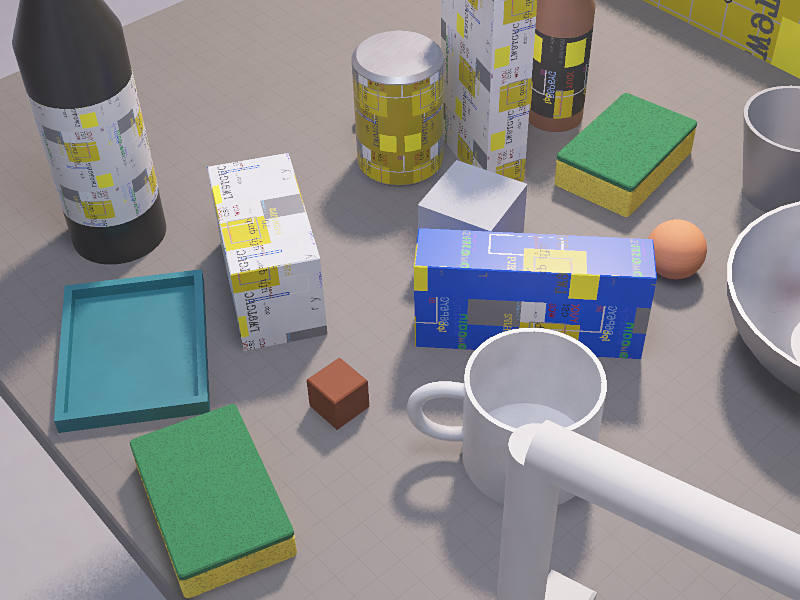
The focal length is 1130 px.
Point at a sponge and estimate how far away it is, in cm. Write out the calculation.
Position in the image: (213, 500)
Edge pixels: (156, 520), (269, 478)
Size in the image = √((269 − 156)² + (520 − 478)²) = 121 px
True size ≈ 7.4 cm
Distance = focal length × true size / size in the image = 1130 × 7.4 / 121 = 69.1 cm
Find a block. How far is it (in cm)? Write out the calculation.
Position in the image: (338, 393)
Edge pixels: (315, 409), (362, 376)
Size in the image = √((362 − 315)² + (409 − 376)²) = 57 px
True size ≈ 4.1 cm
Distance = focal length × true size / size in the image = 1130 × 4.1 / 57 = 81.3 cm
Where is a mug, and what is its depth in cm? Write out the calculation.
Position in the image: (516, 397)
Edge pixels: (462, 444), (595, 356)
Size in the image = √((595 − 462)² + (444 − 356)²) = 159 px
True size ≈ 10.3 cm
Distance = focal length × true size / size in the image = 1130 × 10.3 / 159 = 73.2 cm
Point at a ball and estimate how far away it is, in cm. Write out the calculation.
Position in the image: (678, 249)
Edge pixels: (672, 220), (686, 276)
Size in the image = √((686 − 672)² + (276 − 220)²) = 58 px
True size ≈ 4.3 cm
Distance = focal length × true size / size in the image = 1130 × 4.3 / 58 = 83.8 cm
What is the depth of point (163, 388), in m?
0.803
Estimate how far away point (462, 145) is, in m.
0.963
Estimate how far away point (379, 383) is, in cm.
80.6
